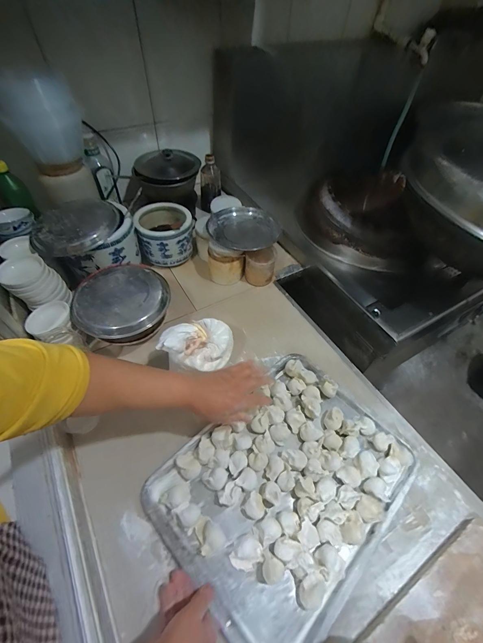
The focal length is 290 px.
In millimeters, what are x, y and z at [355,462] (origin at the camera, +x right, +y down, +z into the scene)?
(215, 266, 543)

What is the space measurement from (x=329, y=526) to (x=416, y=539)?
16.2 cm

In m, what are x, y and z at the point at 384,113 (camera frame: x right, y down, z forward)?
(0.638, -0.930, 1.288)

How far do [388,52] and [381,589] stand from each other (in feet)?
5.322

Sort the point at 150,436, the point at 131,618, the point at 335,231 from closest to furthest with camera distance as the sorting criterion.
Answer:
the point at 131,618, the point at 150,436, the point at 335,231

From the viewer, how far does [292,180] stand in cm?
135.5

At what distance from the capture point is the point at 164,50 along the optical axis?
2.464 feet

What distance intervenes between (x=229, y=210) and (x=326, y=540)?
2.604 feet

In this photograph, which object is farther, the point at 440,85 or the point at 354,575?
the point at 440,85

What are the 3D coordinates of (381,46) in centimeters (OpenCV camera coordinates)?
(52.6, -103.1, 108.1)

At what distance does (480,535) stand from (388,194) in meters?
1.056

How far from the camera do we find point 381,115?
4.243 ft

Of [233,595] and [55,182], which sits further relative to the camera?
[55,182]

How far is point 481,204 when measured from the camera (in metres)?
0.617

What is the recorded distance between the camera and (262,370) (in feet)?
1.752

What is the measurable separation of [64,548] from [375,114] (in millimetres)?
1747

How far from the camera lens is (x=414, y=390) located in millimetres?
1490

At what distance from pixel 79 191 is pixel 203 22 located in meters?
0.527

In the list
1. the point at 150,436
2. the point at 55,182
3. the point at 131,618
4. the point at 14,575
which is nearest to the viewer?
the point at 14,575

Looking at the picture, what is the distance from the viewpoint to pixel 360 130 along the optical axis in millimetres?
1328

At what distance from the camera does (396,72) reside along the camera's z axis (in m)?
1.156

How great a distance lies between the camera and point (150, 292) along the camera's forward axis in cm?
62.6

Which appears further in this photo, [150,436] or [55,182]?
[55,182]
